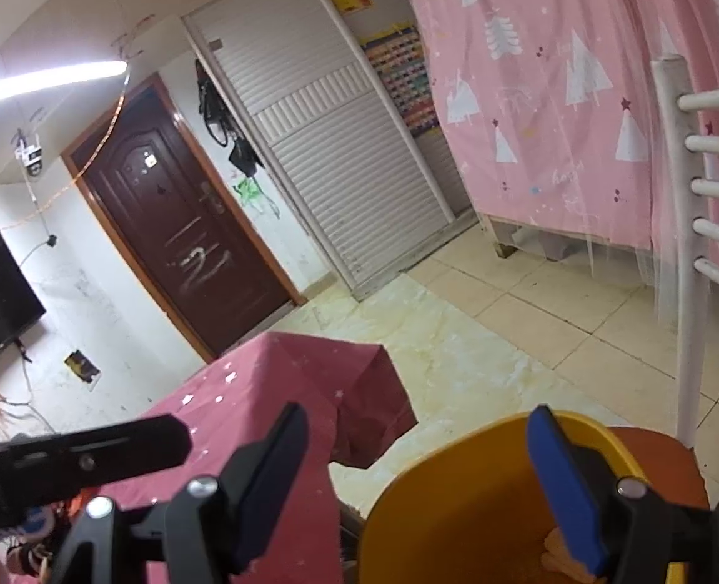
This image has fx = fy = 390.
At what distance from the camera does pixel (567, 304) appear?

The camera is 126.0cm from pixel (567, 304).

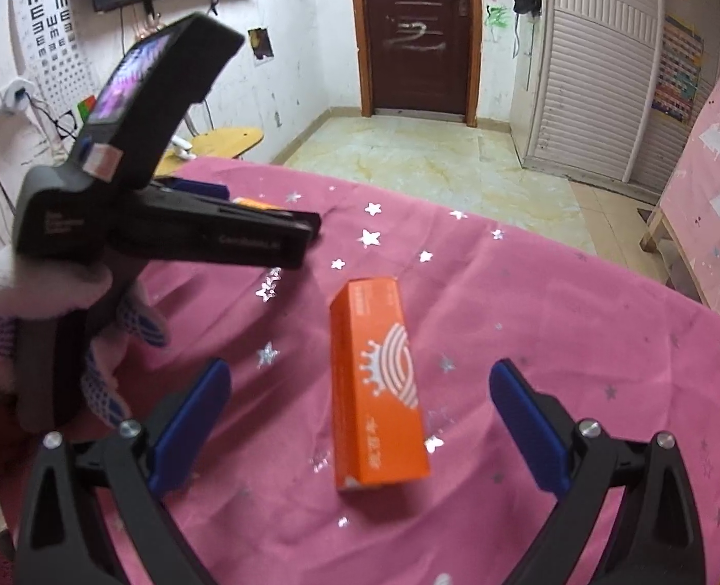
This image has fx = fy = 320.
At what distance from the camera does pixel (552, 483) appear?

The camera is 6.1cm from pixel (552, 483).

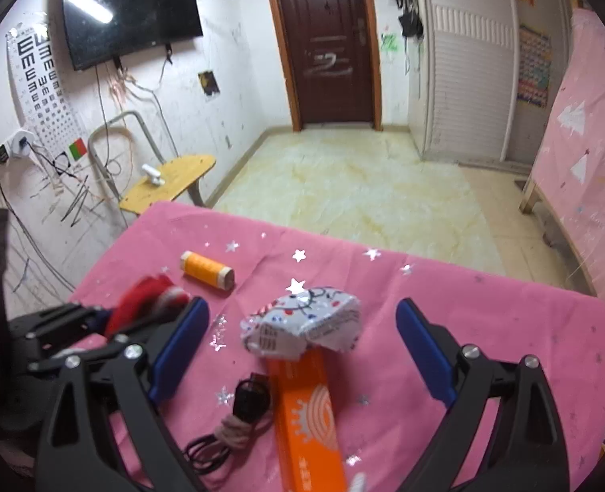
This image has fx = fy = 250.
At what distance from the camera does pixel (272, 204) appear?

The camera is 154.7cm from pixel (272, 204).

